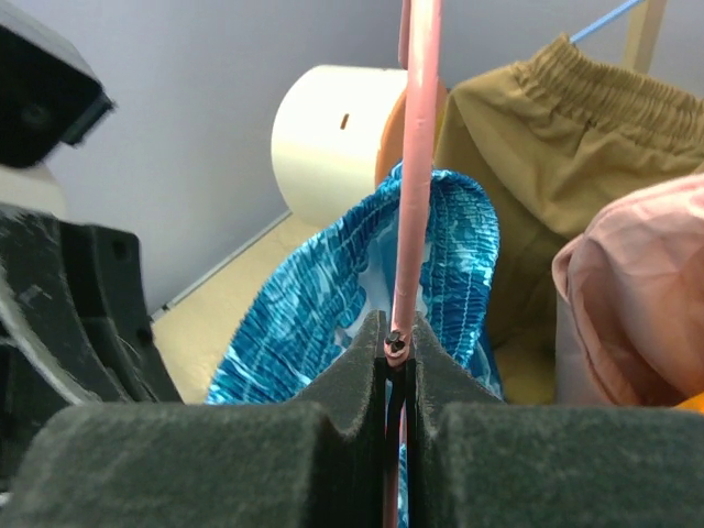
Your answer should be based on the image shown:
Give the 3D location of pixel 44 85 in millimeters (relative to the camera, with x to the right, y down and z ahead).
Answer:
(-93, -55, 156)

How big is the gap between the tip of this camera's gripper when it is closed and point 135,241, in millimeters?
100

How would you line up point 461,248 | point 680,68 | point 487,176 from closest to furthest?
point 461,248 < point 487,176 < point 680,68

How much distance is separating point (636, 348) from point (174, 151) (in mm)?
668

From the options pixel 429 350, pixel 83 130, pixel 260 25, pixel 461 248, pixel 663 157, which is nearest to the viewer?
pixel 429 350

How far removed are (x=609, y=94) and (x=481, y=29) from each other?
565 mm

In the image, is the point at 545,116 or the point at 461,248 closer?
the point at 461,248

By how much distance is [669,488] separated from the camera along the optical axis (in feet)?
0.09

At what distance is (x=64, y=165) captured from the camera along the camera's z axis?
658 millimetres

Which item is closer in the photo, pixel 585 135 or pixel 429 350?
pixel 429 350

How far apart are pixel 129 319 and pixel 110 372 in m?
0.02

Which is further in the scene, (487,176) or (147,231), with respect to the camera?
(147,231)

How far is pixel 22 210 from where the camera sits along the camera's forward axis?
143 millimetres

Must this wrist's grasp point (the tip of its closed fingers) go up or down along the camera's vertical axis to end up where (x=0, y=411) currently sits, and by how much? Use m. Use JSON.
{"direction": "down", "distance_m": 0.023}

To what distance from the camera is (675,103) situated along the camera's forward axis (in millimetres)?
292

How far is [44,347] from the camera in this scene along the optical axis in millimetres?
131

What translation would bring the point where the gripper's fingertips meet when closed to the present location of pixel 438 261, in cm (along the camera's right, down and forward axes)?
(2.5, -1.9, 6.2)

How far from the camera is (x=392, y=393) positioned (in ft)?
0.32

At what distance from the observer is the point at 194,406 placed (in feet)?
0.12

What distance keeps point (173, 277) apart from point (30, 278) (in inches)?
29.43

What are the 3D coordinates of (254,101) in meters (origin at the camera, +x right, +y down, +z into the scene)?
(-0.153, -0.259, 0.785)

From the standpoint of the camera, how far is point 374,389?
0.284ft

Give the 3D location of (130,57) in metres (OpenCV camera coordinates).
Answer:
(-0.281, -0.264, 0.643)

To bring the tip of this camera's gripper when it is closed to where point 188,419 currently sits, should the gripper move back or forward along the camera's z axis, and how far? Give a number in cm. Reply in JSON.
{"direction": "back", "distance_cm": 11.4}

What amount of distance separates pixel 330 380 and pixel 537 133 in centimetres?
29.8

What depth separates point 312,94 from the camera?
630mm

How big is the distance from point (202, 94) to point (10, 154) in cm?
61.0
